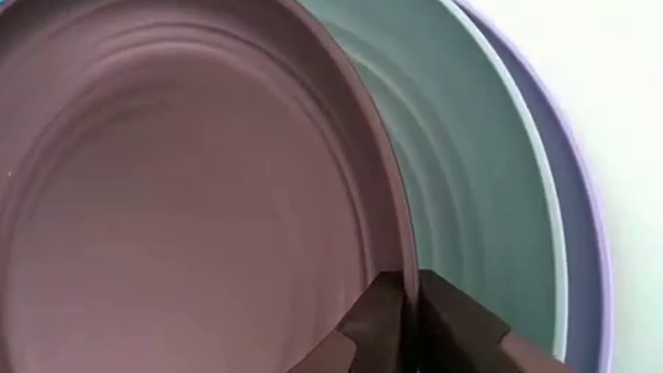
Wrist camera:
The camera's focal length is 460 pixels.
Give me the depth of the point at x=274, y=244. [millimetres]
About 130 millimetres.
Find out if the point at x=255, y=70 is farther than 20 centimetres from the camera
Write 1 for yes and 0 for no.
0
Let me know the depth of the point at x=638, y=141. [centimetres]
About 14.8 centimetres.
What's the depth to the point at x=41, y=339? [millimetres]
About 147 millimetres.
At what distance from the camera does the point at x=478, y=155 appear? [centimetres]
About 13.0 centimetres.
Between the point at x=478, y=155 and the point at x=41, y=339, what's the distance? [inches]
About 5.7 inches.
